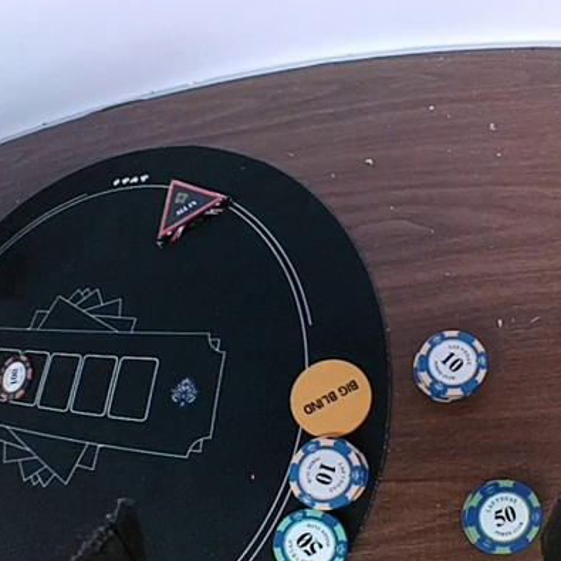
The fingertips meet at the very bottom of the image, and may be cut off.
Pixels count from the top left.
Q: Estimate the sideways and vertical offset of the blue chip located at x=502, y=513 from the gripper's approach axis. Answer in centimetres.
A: right by 8.1 / down by 11.2
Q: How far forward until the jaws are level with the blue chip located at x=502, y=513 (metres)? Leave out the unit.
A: 0.090
